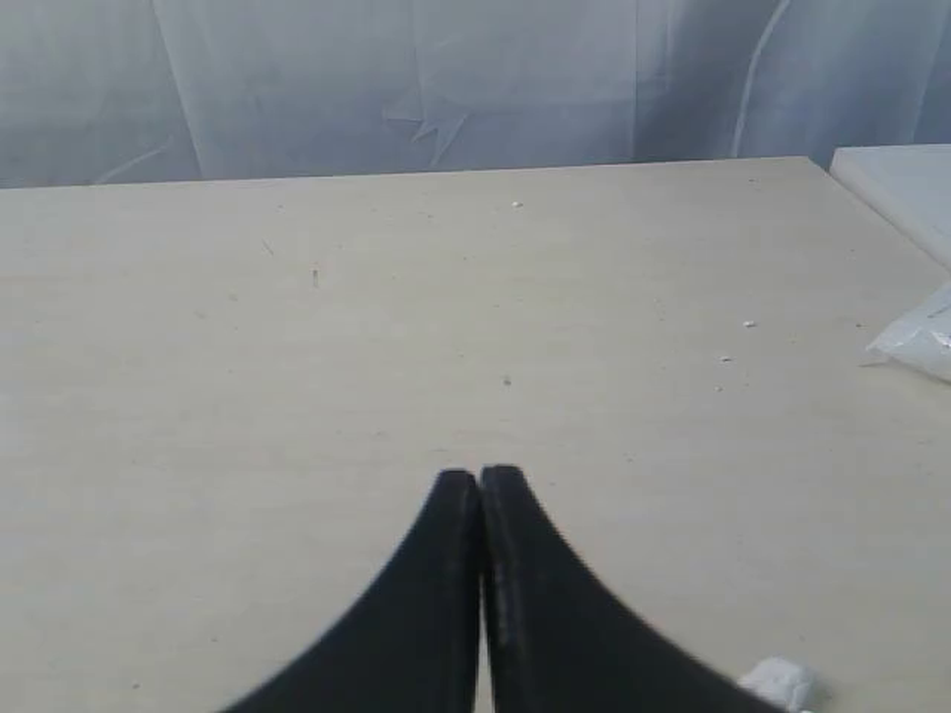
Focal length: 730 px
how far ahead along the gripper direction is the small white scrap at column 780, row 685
10.0 cm
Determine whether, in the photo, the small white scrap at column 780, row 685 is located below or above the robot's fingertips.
Below
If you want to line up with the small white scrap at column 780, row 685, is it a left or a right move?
Right
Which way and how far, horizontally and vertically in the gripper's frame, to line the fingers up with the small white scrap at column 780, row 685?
Right by 10.9 cm, then down by 13.9 cm
